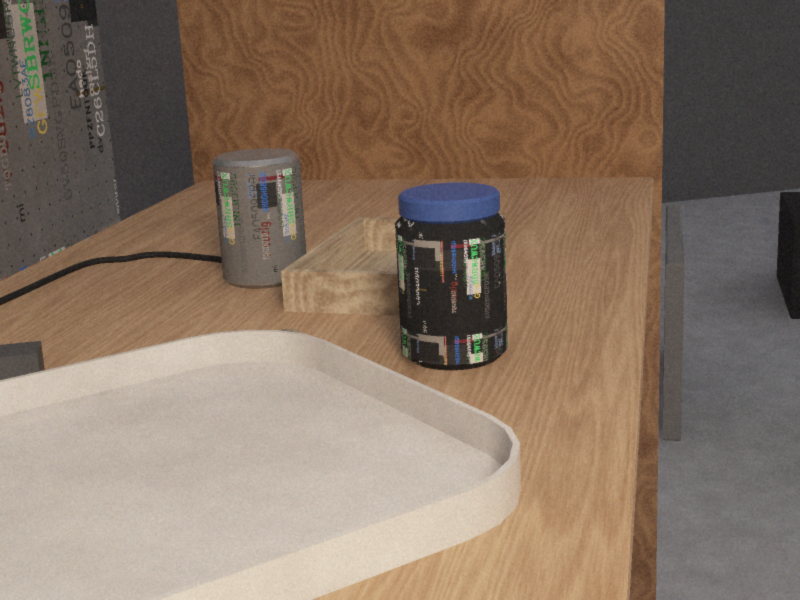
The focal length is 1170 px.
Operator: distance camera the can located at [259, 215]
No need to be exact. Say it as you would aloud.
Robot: Ninety-eight centimetres.
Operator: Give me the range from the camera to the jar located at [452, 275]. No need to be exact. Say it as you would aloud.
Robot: Seventy-five centimetres.
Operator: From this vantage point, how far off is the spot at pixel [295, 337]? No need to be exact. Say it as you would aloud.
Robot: Seventy-nine centimetres.
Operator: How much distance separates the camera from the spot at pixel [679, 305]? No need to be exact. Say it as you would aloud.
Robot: Two hundred thirty-five centimetres.
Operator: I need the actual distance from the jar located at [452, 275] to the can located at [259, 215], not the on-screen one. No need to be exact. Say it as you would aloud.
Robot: Twenty-eight centimetres.
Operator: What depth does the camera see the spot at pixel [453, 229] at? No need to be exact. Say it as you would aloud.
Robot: Seventy-five centimetres.
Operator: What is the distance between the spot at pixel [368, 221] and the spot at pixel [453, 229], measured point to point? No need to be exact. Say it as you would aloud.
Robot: Thirty-five centimetres.
